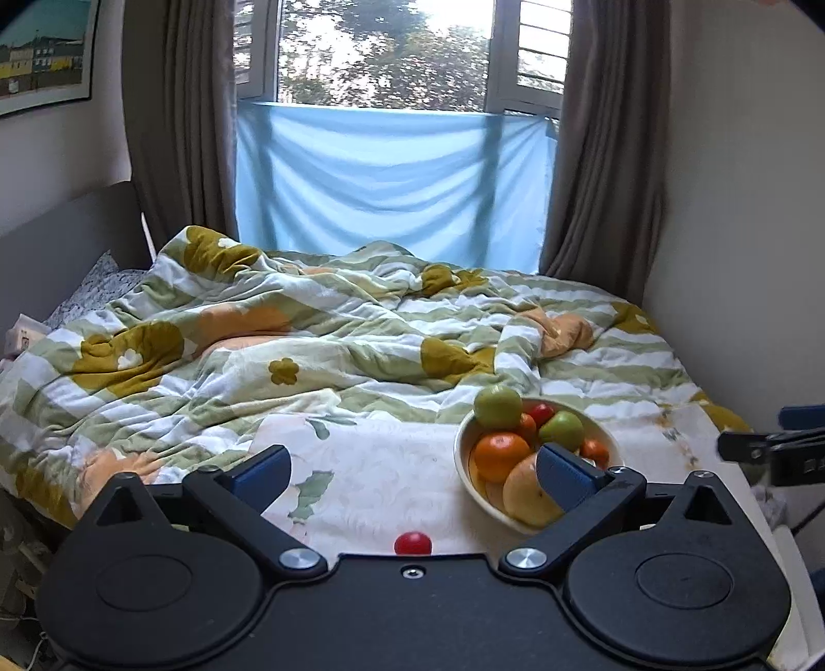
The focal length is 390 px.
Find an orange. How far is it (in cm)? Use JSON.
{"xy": [496, 452], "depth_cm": 35.7}
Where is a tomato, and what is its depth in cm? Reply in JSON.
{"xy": [413, 541], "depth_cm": 29.7}
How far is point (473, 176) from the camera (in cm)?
136.3
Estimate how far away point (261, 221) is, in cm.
144.4
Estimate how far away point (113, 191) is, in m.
1.00
